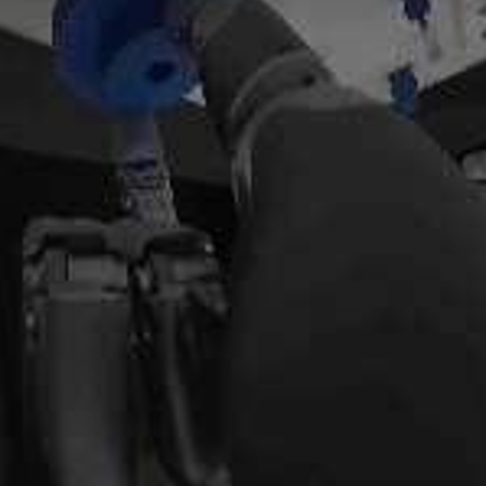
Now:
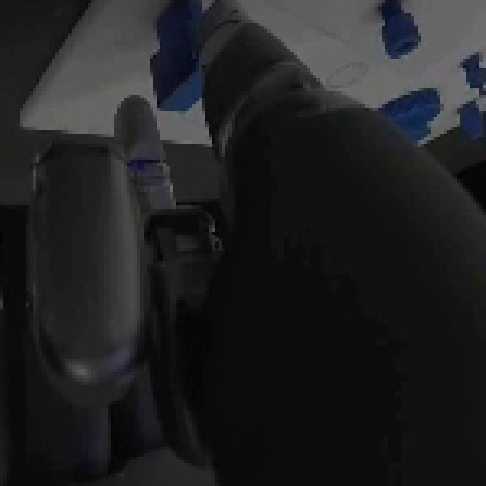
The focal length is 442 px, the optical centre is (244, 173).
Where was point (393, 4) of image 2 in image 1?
out of view
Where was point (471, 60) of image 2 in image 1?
out of view
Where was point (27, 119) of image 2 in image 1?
out of view
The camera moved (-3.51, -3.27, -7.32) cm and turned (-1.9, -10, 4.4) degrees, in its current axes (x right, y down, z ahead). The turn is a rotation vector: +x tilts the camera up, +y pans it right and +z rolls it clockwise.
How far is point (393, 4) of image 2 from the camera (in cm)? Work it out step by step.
In image 1: out of view, so can't triangulate
Depth by eye ≈ 14.4 cm
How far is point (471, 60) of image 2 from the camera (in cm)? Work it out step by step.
In image 1: out of view, so can't triangulate
Depth by eye ≈ 25.5 cm
